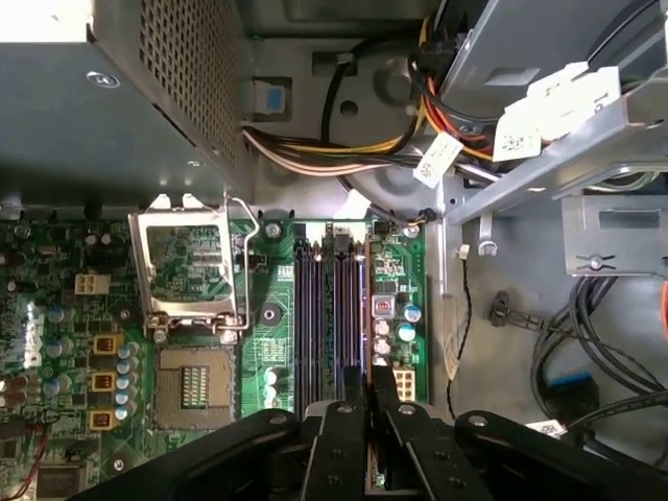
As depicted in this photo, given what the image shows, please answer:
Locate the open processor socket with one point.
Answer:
[193,380]

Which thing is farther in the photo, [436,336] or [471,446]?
[436,336]

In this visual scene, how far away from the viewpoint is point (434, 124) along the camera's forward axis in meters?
0.19

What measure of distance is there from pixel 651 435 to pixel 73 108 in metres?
0.30

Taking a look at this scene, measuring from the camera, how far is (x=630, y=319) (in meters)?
0.23

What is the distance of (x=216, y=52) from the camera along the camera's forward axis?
161mm

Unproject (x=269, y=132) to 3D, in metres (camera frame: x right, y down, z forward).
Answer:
(-0.036, -0.069, 0.230)

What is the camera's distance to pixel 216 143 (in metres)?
0.16

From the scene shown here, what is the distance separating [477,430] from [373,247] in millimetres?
125

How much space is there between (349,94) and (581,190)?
0.13 m

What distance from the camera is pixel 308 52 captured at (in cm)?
23.5

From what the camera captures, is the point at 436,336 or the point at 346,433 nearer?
the point at 346,433

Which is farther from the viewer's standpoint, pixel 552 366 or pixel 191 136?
pixel 552 366

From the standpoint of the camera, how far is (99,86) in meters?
0.09

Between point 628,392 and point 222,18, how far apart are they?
0.28m

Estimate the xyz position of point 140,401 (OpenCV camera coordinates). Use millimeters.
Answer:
(-99, 75, 209)

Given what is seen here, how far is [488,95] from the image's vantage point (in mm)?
179

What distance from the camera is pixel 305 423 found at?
0.11 metres
